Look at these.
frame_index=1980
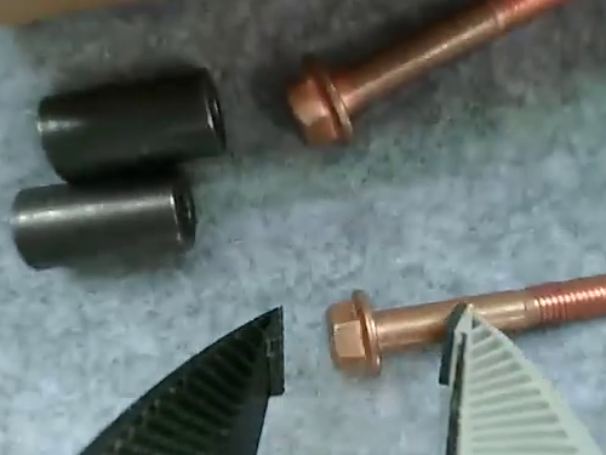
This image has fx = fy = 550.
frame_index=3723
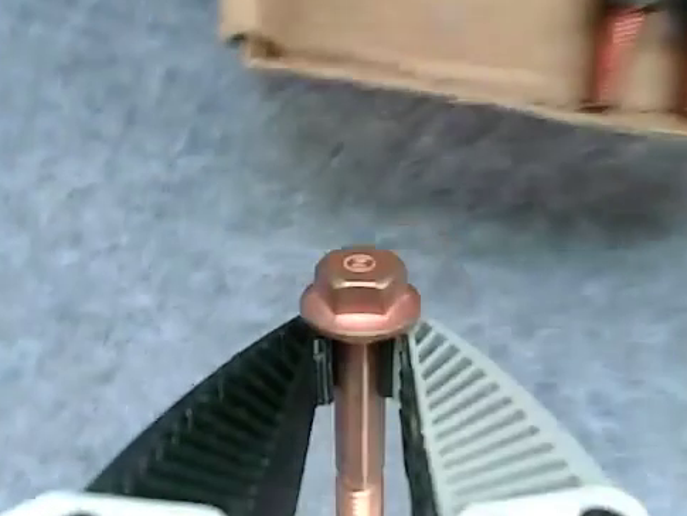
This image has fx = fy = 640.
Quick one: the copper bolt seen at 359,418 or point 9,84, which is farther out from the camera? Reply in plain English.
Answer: Of point 9,84 and the copper bolt seen at 359,418, the one with the larger depth is point 9,84.
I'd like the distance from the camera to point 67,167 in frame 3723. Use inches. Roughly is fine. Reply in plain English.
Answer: The camera is separated from point 67,167 in frame 3723 by 7 in.
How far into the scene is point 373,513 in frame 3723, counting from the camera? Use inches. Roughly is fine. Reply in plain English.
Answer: The distance from the camera to point 373,513 in frame 3723 comes out to 6 in.
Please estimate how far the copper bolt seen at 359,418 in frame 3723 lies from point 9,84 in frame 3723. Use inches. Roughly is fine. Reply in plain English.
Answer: The 3D distance between the copper bolt seen at 359,418 in frame 3723 and point 9,84 in frame 3723 comes to 5 in.
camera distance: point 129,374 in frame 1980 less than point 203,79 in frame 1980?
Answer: nope
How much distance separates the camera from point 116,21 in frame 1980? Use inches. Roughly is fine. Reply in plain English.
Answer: Relative to the camera, point 116,21 in frame 1980 sits at a depth of 4 in.
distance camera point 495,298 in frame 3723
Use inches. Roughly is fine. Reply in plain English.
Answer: From where the picture was taken, point 495,298 in frame 3723 is about 8 in away.
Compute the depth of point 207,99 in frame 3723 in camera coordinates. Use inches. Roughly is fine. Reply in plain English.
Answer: Relative to the camera, point 207,99 in frame 3723 sits at a depth of 7 in.
